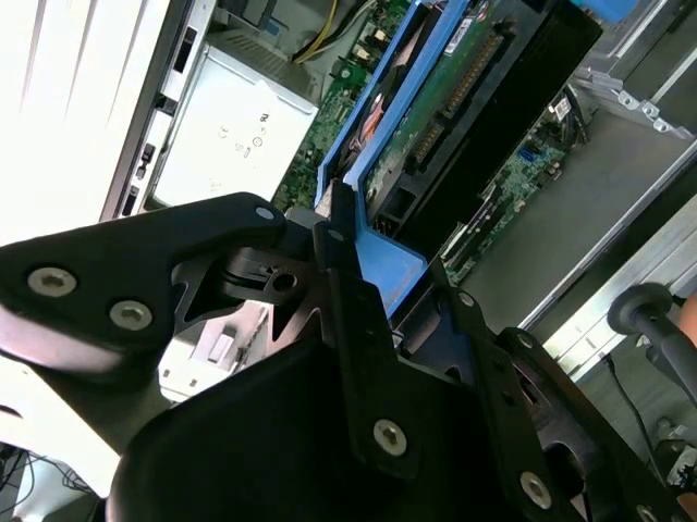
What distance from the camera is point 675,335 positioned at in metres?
0.51

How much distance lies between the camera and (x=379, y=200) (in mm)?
139

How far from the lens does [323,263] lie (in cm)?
10.1

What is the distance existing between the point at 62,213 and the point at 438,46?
287 mm

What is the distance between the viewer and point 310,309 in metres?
0.10

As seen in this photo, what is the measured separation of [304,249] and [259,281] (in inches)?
0.58

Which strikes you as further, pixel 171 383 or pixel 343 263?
pixel 171 383

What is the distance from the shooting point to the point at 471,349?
0.10 m

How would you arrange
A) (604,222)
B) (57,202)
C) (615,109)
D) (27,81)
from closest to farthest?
1. (27,81)
2. (57,202)
3. (604,222)
4. (615,109)

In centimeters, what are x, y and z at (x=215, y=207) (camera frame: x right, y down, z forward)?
(-3.1, -1.2, 10.0)

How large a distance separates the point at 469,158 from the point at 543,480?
0.09m

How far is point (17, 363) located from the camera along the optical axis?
62 mm

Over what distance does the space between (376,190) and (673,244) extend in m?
0.54

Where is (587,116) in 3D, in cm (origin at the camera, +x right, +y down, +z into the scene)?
(24.1, -14.2, 42.9)

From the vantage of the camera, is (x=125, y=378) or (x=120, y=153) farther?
(x=120, y=153)

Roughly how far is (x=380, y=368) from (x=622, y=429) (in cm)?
237.3

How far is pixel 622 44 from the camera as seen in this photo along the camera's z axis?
29.6 centimetres

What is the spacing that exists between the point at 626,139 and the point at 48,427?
0.45m

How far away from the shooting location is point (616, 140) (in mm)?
387

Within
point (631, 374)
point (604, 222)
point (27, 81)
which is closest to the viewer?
point (27, 81)

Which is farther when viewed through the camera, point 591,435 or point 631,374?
point 631,374

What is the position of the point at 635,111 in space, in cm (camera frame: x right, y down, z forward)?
(21.0, -10.7, 31.1)

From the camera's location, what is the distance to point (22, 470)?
5.887ft
